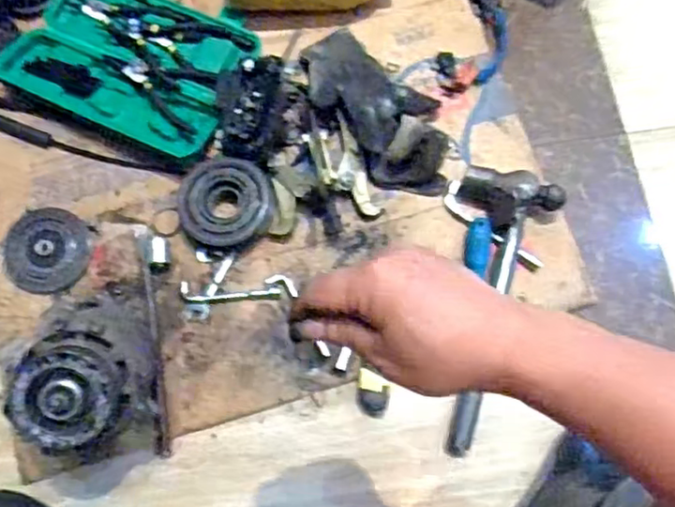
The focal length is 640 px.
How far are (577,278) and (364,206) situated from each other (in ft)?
0.899

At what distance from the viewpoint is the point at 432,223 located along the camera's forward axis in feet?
2.590

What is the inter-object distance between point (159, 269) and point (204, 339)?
105 mm

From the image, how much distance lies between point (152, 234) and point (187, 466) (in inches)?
10.89

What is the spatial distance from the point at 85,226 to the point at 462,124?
49.5cm

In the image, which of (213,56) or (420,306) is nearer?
(420,306)

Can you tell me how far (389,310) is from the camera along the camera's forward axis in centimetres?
32.4

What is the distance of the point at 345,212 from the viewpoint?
79.2 cm

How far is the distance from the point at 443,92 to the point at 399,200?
165 millimetres

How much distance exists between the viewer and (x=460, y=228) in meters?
0.781

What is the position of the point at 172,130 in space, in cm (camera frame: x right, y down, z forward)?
(-20.9, -15.6, 80.7)

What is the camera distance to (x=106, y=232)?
79.7cm

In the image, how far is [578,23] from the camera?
887 millimetres

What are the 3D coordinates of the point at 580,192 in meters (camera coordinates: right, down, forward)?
(0.308, -0.076, 0.808)

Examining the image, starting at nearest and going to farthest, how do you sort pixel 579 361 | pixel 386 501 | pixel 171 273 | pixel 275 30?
pixel 579 361
pixel 386 501
pixel 171 273
pixel 275 30

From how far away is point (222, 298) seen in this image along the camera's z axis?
77.2 cm

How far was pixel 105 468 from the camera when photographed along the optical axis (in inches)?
29.01

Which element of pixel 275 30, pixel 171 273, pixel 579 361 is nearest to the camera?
pixel 579 361

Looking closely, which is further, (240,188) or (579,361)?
(240,188)

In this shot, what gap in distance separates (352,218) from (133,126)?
0.990 feet

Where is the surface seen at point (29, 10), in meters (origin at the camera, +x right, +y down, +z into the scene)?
(-0.425, -0.335, 0.883)

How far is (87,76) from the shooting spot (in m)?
0.841

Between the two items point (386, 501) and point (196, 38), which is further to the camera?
point (196, 38)
